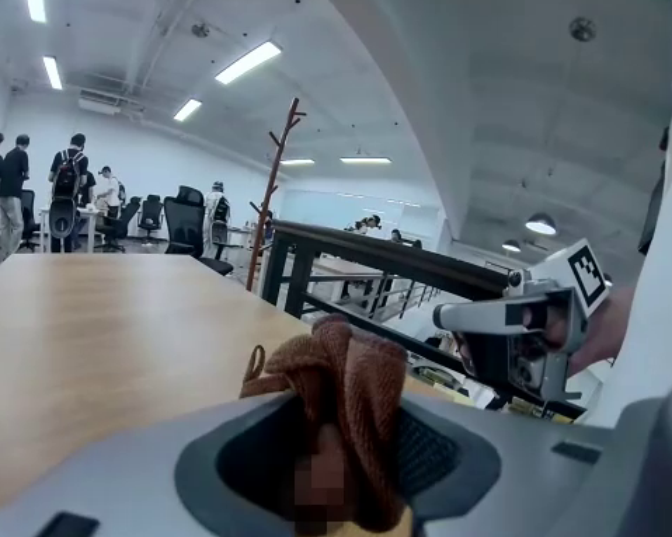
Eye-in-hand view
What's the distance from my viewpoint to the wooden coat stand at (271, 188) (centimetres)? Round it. Roughly 110 centimeters.
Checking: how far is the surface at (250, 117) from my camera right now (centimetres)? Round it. Roughly 386 centimeters.
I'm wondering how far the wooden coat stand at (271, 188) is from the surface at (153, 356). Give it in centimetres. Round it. Roughly 102 centimeters.
